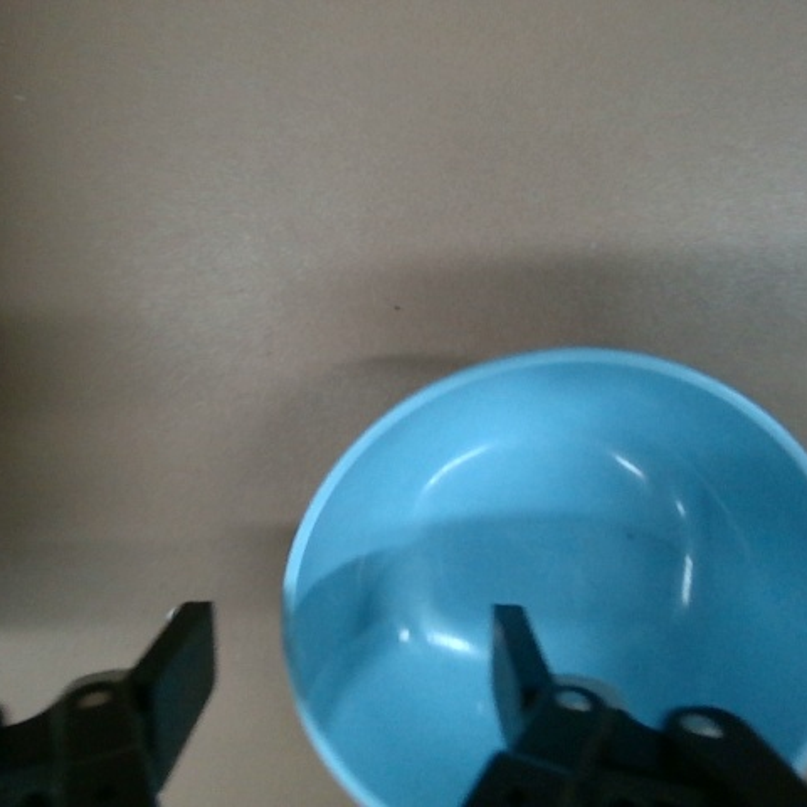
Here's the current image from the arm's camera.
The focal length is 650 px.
Across and up/down, how far is the blue bowl located at (606,491) from where the TCP is pointing (inches)?
Answer: right by 2.9 inches; up by 1.4 inches
I want to know how far the blue bowl located at (606,491) is from the camera. Answer in inches.
Answer: 7.5 inches
